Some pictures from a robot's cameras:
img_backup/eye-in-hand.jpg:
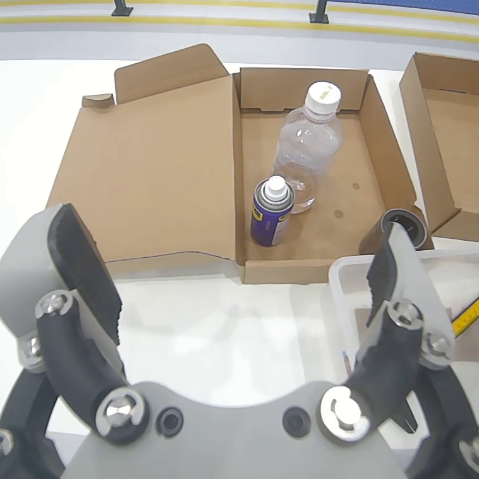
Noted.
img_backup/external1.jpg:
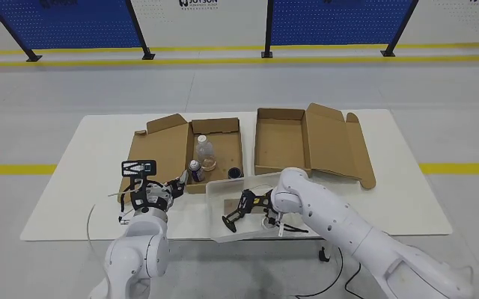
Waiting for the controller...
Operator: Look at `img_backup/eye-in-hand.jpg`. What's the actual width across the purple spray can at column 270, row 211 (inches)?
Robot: 1.6
